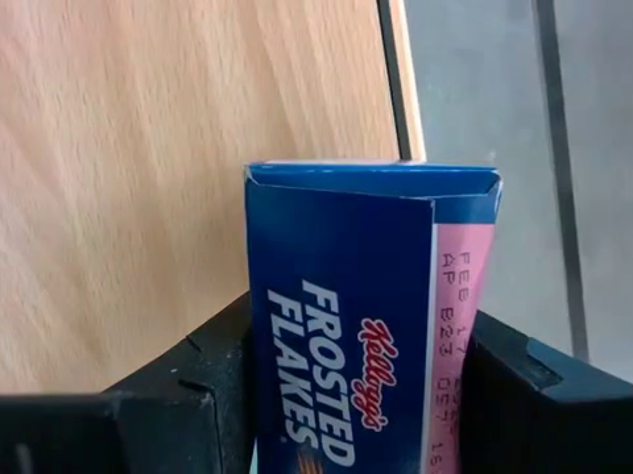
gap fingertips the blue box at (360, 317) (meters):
0.04
